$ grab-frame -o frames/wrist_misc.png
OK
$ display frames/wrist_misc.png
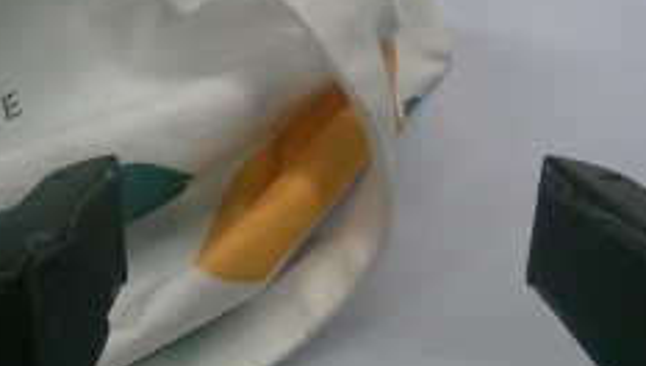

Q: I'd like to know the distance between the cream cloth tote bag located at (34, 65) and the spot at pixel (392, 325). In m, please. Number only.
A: 0.135
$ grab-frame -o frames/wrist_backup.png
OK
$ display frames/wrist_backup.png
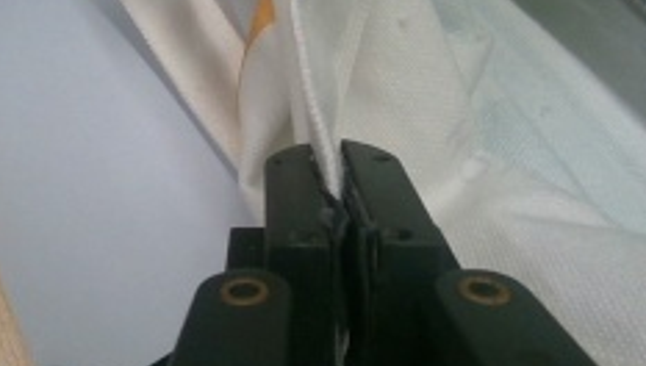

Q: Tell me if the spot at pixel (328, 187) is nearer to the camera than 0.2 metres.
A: yes
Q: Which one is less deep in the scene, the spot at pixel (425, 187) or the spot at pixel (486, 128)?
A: spot at pixel (425, 187)
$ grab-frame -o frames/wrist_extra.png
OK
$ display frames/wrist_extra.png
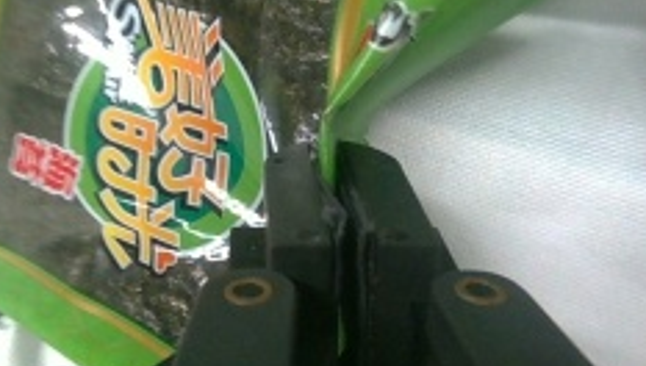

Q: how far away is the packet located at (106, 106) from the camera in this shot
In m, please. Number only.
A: 0.107
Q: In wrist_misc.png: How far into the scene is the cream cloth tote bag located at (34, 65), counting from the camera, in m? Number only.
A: 0.180
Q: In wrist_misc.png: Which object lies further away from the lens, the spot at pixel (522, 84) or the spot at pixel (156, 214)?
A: spot at pixel (522, 84)
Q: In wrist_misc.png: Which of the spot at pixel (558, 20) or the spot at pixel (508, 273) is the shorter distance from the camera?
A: spot at pixel (508, 273)
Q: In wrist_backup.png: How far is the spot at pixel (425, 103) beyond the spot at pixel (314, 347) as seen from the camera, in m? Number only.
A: 0.046
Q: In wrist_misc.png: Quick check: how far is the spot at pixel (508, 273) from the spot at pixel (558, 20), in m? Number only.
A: 0.126
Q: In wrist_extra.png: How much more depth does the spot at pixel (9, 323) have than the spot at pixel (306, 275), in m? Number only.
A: 0.072
